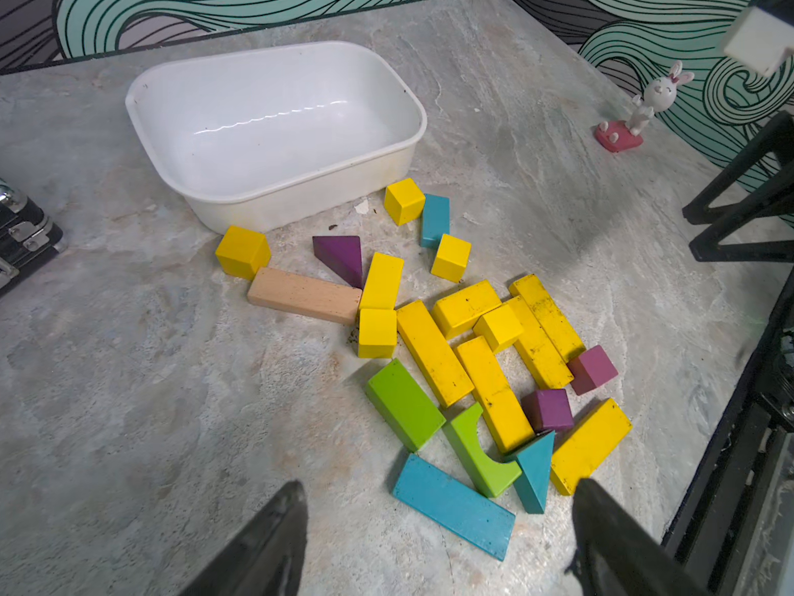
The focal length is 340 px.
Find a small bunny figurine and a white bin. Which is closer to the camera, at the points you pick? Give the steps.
Small bunny figurine: at (650, 97), depth: about 49.3 cm
White bin: at (301, 195), depth: about 30.2 cm
Comparison: 30.2 < 49.3
Answer: white bin
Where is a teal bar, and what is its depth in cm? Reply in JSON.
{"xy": [451, 505], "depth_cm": 24.7}
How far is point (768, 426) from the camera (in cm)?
36.1
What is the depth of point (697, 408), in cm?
34.7
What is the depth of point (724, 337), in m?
0.40
